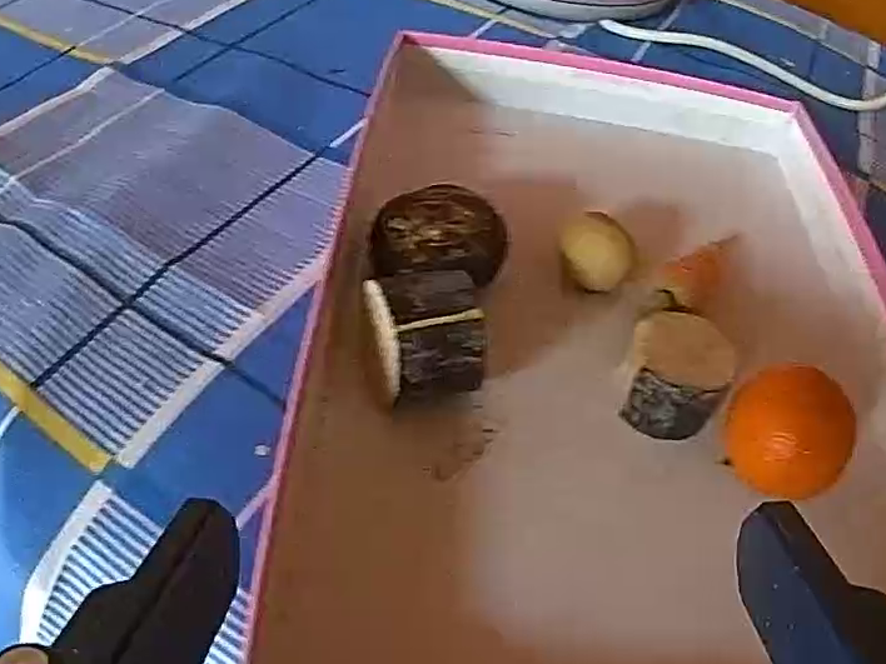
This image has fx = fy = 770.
If a caption for this image read 'the small pale fruit at (x=596, y=249) is on the left, the orange at (x=790, y=430) is on the right', would the caption contain an error? No.
In Hebrew reading order, which of the orange at (x=790, y=430) or the small pale fruit at (x=596, y=249) would be read last? The small pale fruit.
